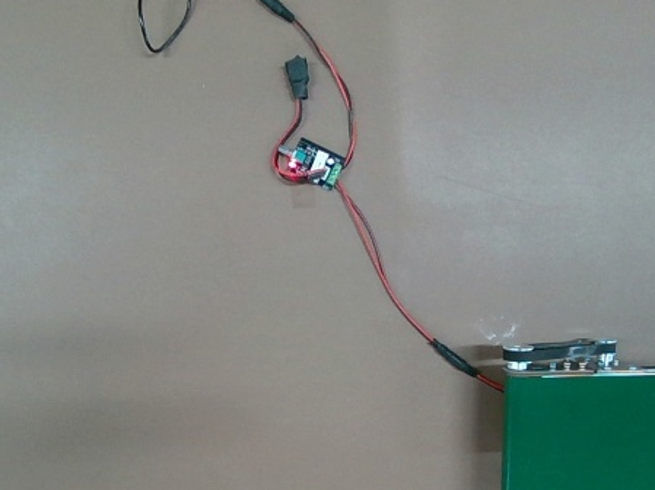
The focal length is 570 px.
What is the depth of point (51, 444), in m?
0.60
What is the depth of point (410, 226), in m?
0.57
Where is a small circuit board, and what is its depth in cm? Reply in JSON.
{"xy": [309, 158], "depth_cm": 55.5}
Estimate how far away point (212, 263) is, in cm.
57.6
